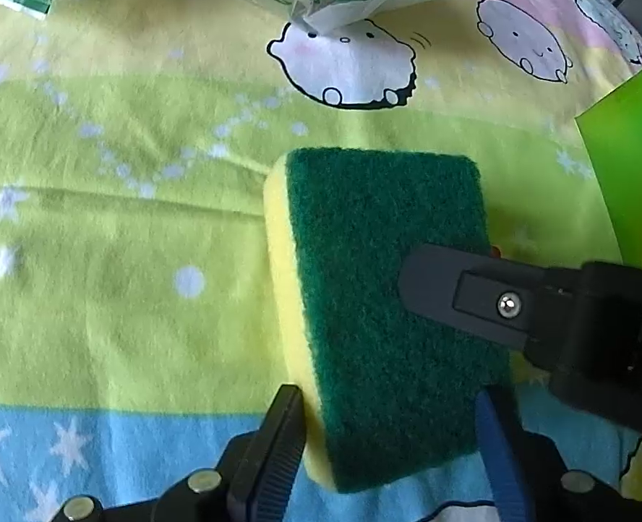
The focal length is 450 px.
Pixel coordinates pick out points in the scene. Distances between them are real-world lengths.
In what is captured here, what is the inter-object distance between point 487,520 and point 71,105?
8.48 inches

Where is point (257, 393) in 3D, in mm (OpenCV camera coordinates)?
(-20, 39, 128)

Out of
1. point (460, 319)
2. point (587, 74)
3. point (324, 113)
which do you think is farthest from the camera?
point (587, 74)

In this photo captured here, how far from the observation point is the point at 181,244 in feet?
0.447

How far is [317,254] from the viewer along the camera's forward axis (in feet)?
0.361

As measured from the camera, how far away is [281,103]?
0.549 feet

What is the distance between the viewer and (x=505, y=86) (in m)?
0.215

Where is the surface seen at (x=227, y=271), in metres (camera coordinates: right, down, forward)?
(-0.029, 0.003, 0.137)

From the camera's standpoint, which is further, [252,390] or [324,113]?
[324,113]

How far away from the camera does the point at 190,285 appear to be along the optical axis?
0.434ft

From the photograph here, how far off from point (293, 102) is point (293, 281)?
8.9 centimetres

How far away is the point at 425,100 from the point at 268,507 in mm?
177

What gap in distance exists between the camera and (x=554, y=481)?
0.069 metres

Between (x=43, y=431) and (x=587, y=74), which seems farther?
(x=587, y=74)

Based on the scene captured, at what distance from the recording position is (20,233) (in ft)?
0.401

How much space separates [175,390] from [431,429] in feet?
0.241

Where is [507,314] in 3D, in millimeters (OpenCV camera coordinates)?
(35, 10, 79)

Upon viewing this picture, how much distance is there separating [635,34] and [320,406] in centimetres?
50.8

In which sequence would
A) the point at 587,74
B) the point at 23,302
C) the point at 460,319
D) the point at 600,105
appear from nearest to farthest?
the point at 460,319, the point at 23,302, the point at 600,105, the point at 587,74

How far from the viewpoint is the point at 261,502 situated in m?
0.074

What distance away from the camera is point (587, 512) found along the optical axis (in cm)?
5.8

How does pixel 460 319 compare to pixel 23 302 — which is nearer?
pixel 460 319

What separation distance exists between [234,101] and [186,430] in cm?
11.7
